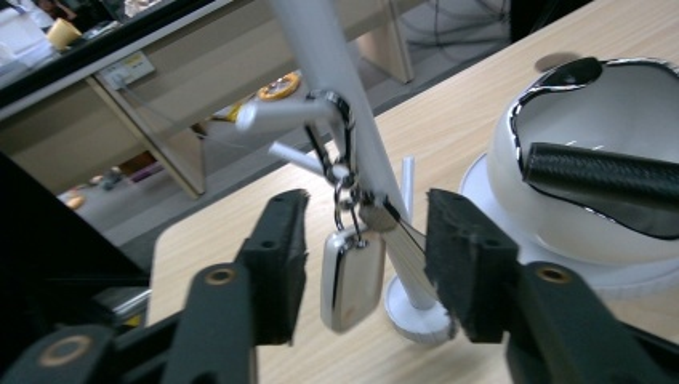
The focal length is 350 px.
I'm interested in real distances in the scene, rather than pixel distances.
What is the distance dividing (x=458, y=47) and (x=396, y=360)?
74.67 inches

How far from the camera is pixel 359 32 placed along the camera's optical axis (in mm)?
1560

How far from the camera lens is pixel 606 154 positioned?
16.5cm

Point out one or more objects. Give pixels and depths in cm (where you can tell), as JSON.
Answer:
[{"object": "silver key fob", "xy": [349, 277]}, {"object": "white post", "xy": [337, 88], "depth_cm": 13.2}]

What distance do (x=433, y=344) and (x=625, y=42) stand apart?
41.3 cm

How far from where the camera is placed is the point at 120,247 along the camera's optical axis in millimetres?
1622

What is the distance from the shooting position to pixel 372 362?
0.829 feet

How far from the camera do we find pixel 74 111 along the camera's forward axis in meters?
1.31

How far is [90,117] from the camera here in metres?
1.34

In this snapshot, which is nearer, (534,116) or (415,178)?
(534,116)

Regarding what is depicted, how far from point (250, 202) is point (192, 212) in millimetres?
1319

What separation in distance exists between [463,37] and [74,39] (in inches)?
72.50

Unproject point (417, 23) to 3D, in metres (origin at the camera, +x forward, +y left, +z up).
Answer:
(2.158, -0.484, 1.056)

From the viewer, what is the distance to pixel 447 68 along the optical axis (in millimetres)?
1722

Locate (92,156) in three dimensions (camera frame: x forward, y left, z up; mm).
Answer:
(1411, 1012, 149)

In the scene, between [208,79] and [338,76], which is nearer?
[338,76]

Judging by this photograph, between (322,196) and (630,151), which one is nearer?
(630,151)

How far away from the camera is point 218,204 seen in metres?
0.47
